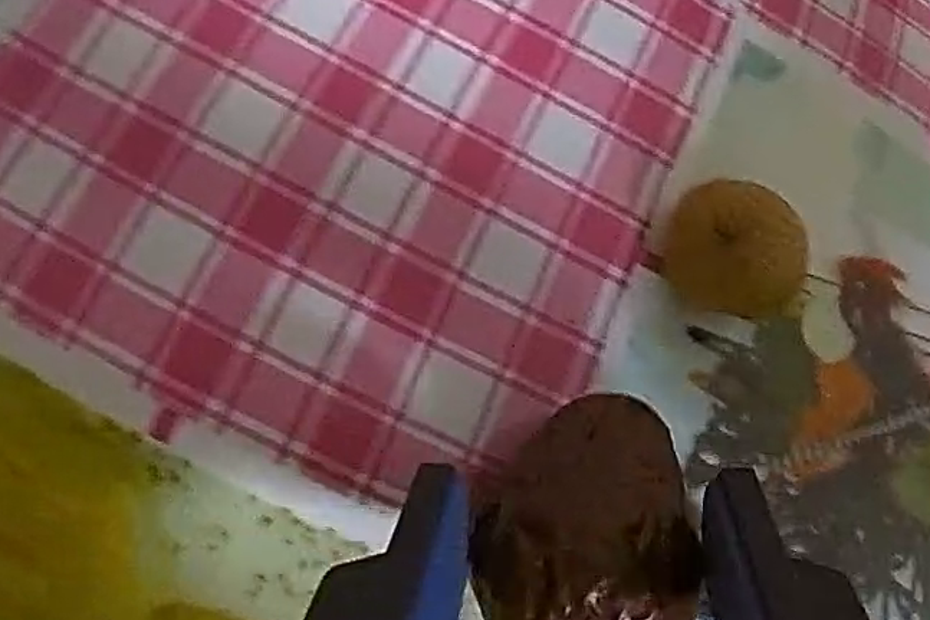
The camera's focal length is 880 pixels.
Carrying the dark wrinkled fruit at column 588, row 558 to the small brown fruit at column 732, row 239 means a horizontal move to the right in the frame.
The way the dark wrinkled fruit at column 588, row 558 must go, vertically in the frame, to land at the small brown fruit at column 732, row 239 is up.
